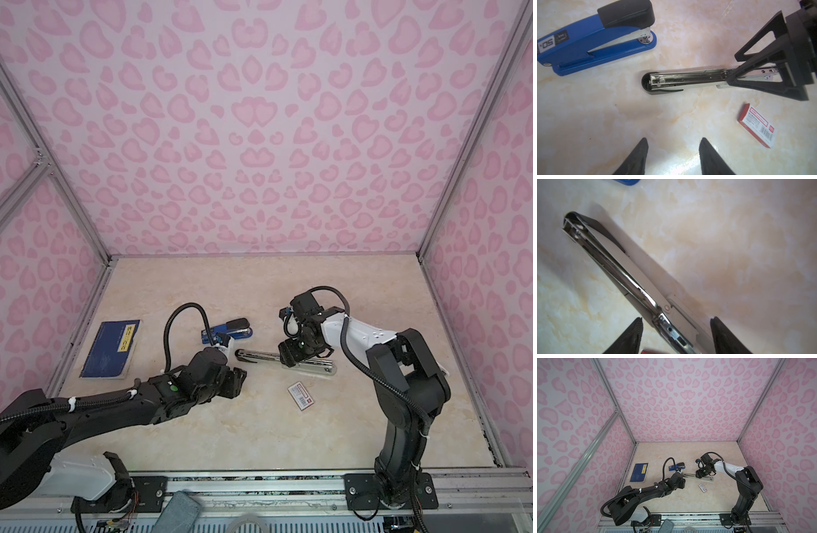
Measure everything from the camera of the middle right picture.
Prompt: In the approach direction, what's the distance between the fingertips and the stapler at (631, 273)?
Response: 2.7 centimetres

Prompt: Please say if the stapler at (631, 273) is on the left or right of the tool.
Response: Left

